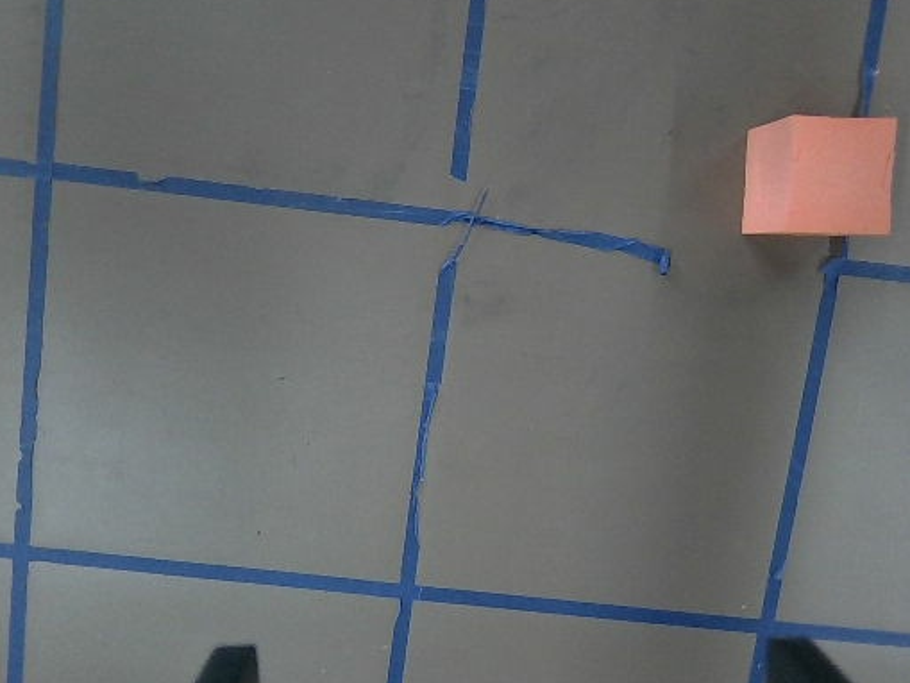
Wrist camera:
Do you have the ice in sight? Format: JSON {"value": false}
